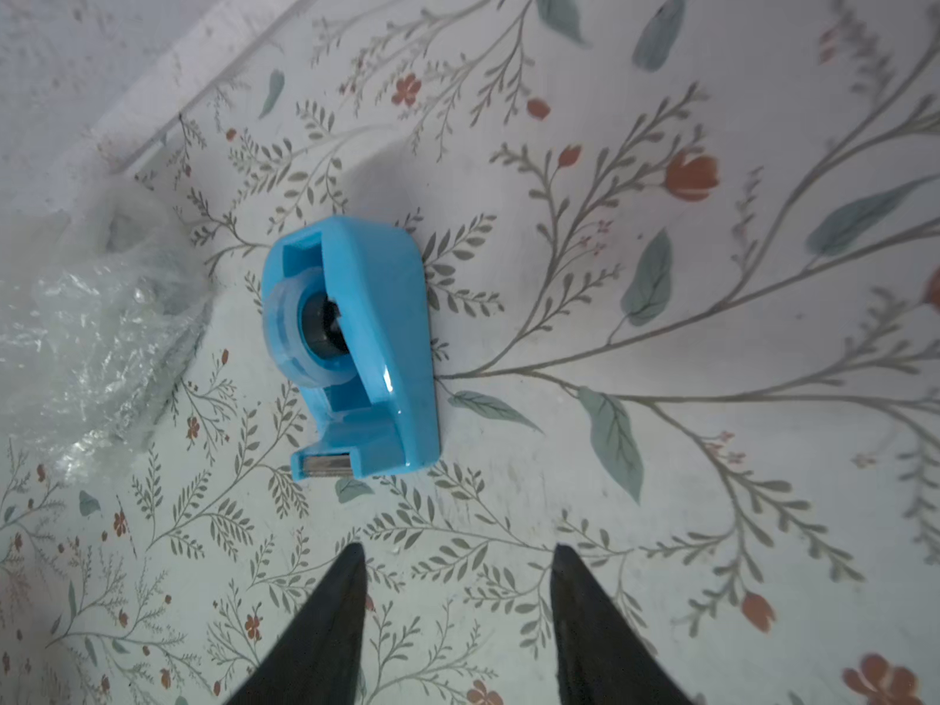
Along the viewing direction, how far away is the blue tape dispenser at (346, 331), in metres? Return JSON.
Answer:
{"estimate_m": 0.146}
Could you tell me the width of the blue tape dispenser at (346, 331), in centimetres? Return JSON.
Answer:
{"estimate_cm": 6.1}
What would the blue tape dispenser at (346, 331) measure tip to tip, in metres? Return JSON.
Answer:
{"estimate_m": 0.088}
